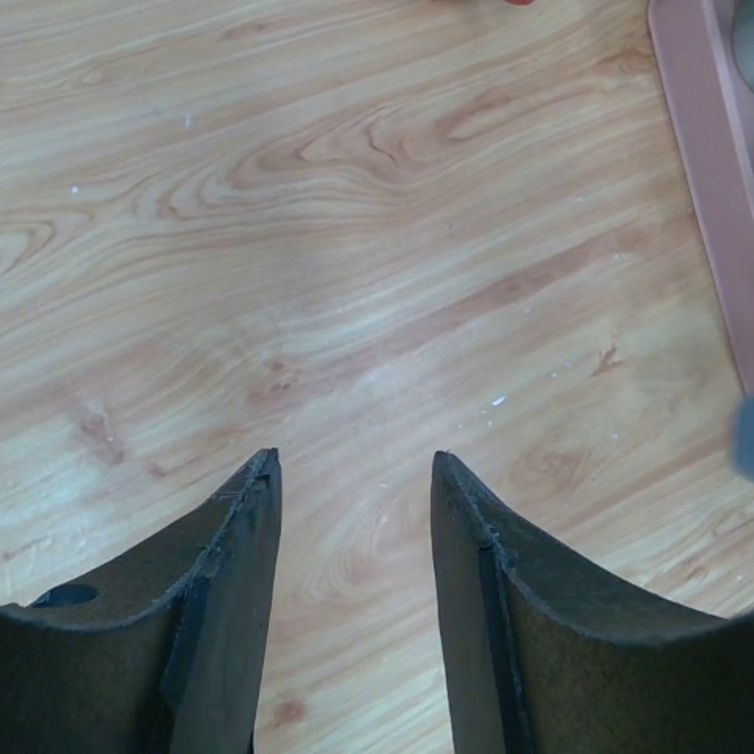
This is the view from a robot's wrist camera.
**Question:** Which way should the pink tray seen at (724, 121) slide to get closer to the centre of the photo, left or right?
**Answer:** left

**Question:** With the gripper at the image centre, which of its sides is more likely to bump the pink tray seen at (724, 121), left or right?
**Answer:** right

